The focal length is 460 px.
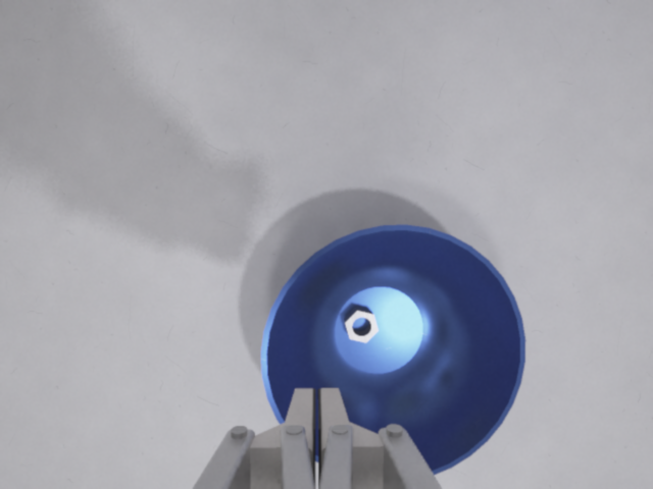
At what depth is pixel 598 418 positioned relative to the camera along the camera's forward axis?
32.8 centimetres

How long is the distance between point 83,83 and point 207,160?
0.087m

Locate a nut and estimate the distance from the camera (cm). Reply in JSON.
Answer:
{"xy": [367, 331], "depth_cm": 29.9}

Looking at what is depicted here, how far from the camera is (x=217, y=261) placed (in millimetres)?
298

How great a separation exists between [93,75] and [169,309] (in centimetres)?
15.2

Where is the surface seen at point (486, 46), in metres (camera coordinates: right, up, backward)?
(0.102, 0.127, -0.294)

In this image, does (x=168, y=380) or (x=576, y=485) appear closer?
(x=168, y=380)

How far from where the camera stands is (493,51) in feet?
0.967

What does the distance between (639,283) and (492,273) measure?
141mm

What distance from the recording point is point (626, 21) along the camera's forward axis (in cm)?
29.8

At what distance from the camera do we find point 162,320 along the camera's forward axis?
30.0 cm

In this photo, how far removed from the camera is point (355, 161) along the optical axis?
29.7cm

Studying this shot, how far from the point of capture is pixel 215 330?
30.3 centimetres

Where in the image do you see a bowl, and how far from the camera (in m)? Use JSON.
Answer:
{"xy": [419, 344], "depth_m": 0.309}

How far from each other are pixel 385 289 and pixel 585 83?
0.188m

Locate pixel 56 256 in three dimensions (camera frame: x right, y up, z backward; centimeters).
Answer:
(-17.1, -0.7, -29.1)

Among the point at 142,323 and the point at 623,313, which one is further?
the point at 623,313

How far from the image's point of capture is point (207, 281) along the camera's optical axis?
299 millimetres
